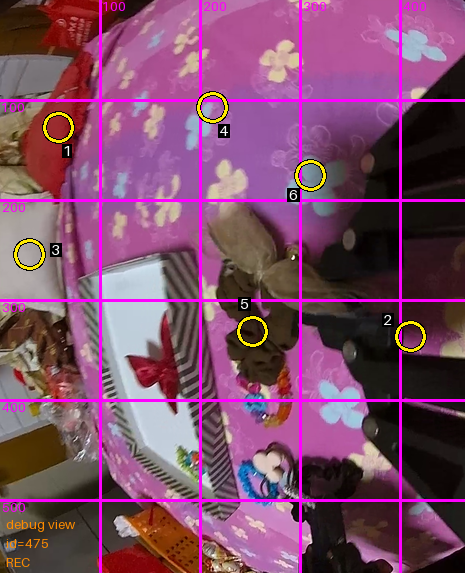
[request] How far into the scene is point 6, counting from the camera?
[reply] 13.5 centimetres
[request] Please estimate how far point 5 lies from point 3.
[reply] 79.2 centimetres
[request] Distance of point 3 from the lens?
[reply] 58.5 centimetres
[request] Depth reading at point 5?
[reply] 16.7 centimetres
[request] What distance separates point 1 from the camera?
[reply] 36.7 centimetres
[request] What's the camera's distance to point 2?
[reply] 11.1 centimetres
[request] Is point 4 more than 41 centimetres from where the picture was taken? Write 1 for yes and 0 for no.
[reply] 0
